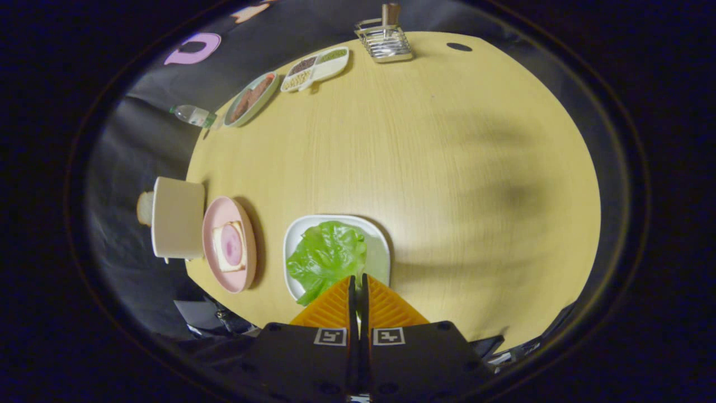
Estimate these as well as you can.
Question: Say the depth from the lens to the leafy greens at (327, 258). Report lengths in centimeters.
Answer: The z-distance from the camera to the leafy greens at (327, 258) is 17.3 centimetres.

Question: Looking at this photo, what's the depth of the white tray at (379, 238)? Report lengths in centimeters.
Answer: By my estimate, the white tray at (379, 238) is 19.4 centimetres from the camera.

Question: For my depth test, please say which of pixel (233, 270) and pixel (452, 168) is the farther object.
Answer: From the camera's viewpoint, the farther of pixel (233, 270) and pixel (452, 168) is pixel (233, 270).

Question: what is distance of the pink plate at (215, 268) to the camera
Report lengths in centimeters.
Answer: The distance between the camera and the pink plate at (215, 268) comes out to 30.3 centimetres.

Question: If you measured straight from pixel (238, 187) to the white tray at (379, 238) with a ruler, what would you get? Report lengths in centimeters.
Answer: The straight-line distance between pixel (238, 187) and the white tray at (379, 238) is 30.9 centimetres.

